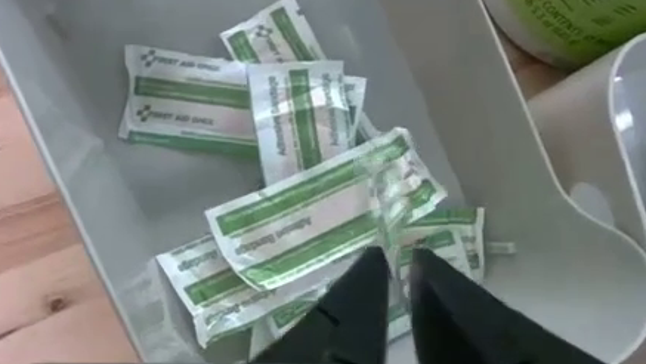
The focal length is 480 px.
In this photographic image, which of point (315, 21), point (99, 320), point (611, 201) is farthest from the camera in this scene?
point (315, 21)

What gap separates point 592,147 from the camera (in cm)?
14.8

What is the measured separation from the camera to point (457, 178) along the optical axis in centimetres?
20.7

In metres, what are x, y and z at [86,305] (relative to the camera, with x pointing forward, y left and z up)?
(0.172, 0.083, -0.043)

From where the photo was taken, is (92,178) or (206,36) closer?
(92,178)

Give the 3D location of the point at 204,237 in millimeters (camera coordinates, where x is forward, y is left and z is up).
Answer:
(166, 40, -19)

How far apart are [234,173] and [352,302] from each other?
119 mm

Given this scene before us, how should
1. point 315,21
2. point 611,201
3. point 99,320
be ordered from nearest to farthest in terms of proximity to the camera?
1. point 611,201
2. point 99,320
3. point 315,21

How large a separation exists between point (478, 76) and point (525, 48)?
68mm

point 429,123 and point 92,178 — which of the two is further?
point 429,123

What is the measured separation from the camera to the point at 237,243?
0.542 feet

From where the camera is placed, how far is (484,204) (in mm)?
198

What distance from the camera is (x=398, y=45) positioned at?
8.18 inches

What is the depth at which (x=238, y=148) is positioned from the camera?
18.6 centimetres

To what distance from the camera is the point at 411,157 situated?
179mm

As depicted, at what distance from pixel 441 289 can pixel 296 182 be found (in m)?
0.098

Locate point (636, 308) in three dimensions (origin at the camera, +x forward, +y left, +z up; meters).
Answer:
(0.137, -0.095, -0.038)

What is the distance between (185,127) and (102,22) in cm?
4.7

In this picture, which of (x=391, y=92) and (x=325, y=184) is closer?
(x=325, y=184)

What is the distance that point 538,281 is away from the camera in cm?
17.7

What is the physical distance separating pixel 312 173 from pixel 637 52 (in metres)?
0.136

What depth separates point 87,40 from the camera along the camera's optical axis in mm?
177

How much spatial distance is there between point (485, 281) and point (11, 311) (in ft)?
0.581
